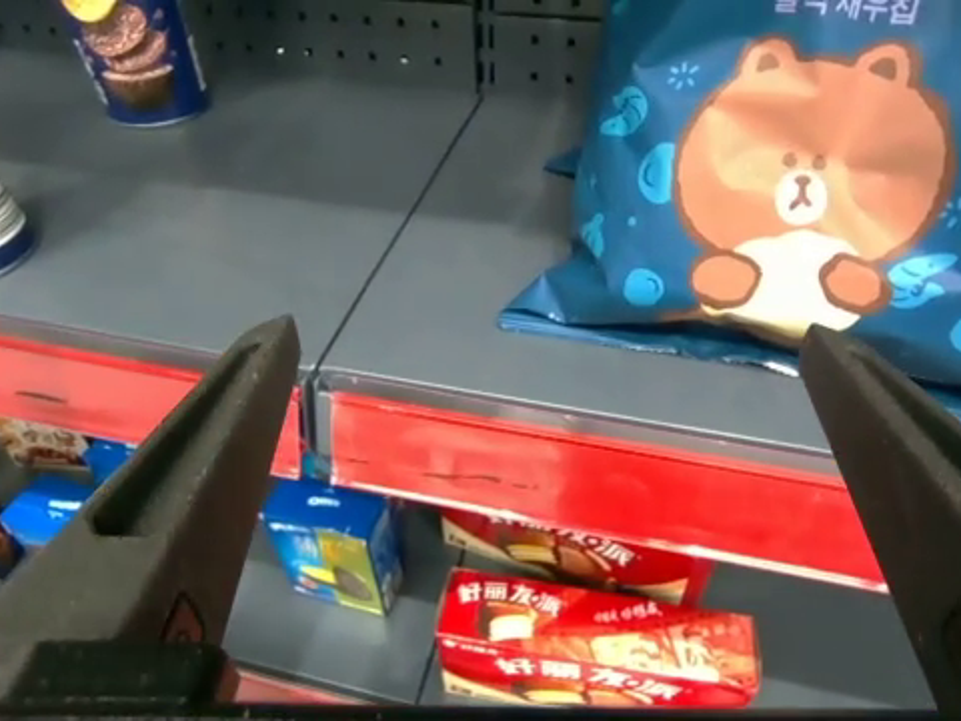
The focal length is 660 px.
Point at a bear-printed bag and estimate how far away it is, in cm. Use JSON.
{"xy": [815, 143], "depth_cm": 21.2}
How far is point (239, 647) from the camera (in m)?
0.594
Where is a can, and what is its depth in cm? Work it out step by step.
Pixel: (135, 41)
Endpoints: (88, 70), (193, 39)
Size in pixels = √((193 - 88)² + (70 - 39)²) = 109 px
True size ≈ 6.6 cm
Depth = focal length · true size / size in pixels = 660 · 6.6 / 109 = 40.0 cm
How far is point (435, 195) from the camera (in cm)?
36.9
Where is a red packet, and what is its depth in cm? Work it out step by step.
Pixel: (543, 641)
Endpoints: (440, 628), (758, 679)
Size in pixels = √((758 - 440)² + (679 - 628)²) = 322 px
True size ≈ 23.5 cm
Depth = focal length · true size / size in pixels = 660 · 23.5 / 322 = 48.2 cm
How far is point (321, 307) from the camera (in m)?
0.303
